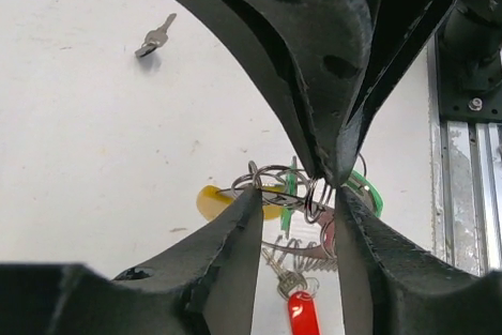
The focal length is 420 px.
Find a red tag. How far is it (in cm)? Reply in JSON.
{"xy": [302, 322], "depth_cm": 34.3}
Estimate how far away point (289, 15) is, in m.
0.073
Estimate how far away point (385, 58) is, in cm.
12.0
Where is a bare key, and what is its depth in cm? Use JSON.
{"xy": [152, 39], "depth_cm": 48.4}
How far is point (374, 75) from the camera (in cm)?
12.2
